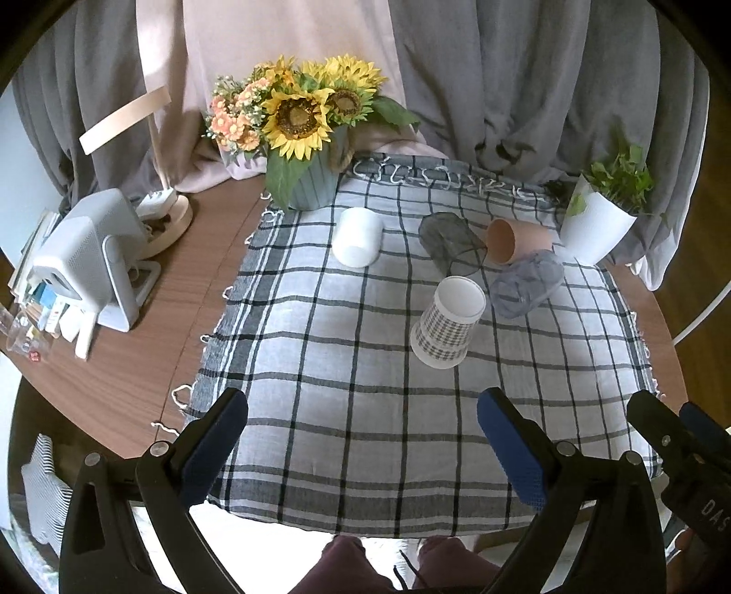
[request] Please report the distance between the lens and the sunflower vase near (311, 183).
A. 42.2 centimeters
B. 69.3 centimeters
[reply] A
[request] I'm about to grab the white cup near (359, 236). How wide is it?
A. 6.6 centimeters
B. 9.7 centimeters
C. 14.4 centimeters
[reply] A
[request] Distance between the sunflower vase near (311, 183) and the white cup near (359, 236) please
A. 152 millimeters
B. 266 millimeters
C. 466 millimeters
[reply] A
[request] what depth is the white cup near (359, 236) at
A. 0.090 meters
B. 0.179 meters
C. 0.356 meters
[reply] C
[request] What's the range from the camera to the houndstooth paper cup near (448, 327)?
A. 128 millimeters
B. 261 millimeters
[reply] B
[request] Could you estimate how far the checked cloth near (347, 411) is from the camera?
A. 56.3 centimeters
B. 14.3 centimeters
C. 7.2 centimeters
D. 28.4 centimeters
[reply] D
